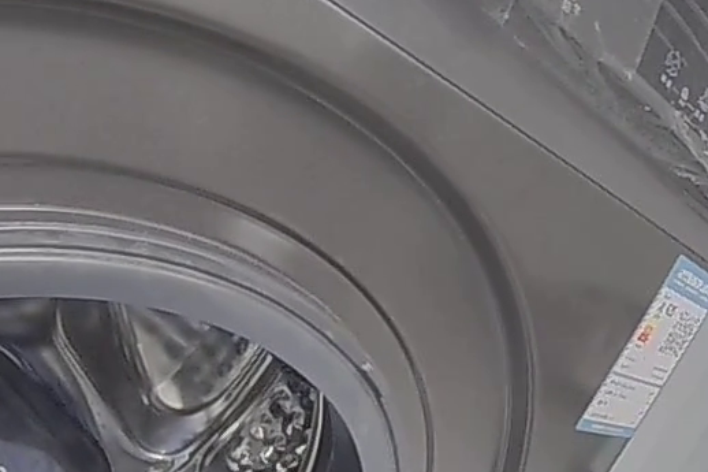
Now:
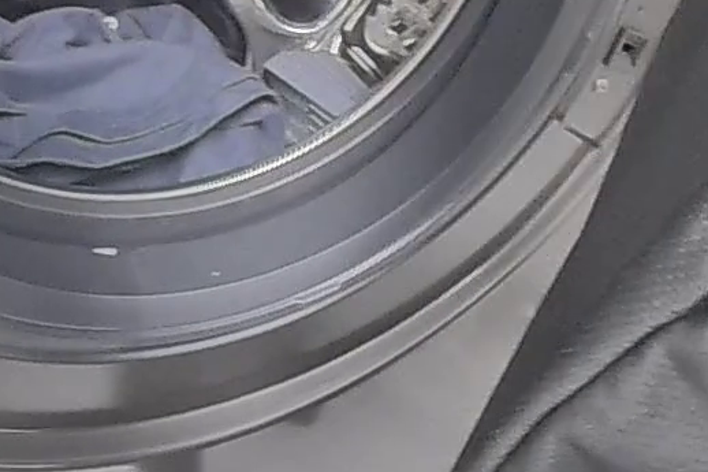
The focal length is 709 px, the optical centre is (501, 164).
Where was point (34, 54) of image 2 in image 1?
out of view
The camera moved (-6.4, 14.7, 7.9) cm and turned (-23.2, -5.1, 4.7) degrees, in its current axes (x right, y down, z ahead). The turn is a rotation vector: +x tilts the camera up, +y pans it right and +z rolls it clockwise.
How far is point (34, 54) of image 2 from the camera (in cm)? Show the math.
Same point in image 1: out of view, so can't triangulate
Depth ≈ 34.5 cm
